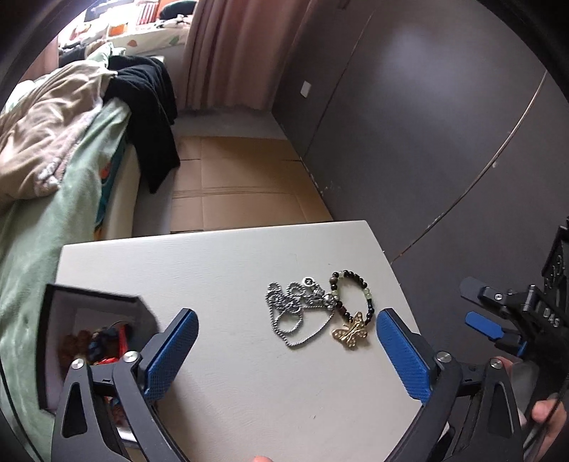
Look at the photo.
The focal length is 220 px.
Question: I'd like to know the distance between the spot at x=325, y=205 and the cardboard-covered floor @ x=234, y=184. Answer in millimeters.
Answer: The direct distance between the spot at x=325, y=205 and the cardboard-covered floor @ x=234, y=184 works out to 426 mm.

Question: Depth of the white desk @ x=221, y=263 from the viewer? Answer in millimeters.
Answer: Measured from the camera, the white desk @ x=221, y=263 is 227 mm away.

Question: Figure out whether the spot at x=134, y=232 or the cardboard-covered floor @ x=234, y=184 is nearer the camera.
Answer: For the cardboard-covered floor @ x=234, y=184 versus the spot at x=134, y=232, closer to the camera is the spot at x=134, y=232.

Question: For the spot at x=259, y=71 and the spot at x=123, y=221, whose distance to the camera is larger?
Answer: Between the spot at x=259, y=71 and the spot at x=123, y=221, the one lying at greater depth is the spot at x=259, y=71.

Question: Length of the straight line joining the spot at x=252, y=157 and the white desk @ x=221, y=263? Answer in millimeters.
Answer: The segment joining the spot at x=252, y=157 and the white desk @ x=221, y=263 has a length of 982 mm.

